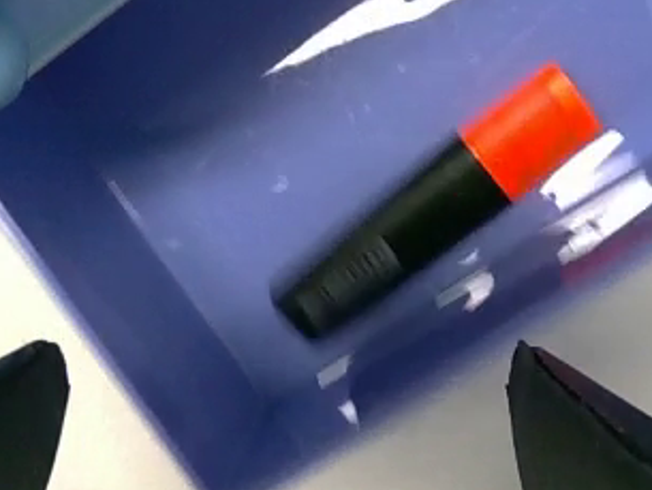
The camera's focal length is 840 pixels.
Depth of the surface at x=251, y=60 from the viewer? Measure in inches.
10.0in from the camera.

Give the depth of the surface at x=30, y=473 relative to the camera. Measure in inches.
The depth is 5.2in.

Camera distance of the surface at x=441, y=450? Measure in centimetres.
Somewhere near 26.8cm.

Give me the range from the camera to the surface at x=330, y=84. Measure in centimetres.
Estimated at 25.4cm.

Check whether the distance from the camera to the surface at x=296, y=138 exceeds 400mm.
no

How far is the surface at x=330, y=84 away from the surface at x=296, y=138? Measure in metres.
~0.019m

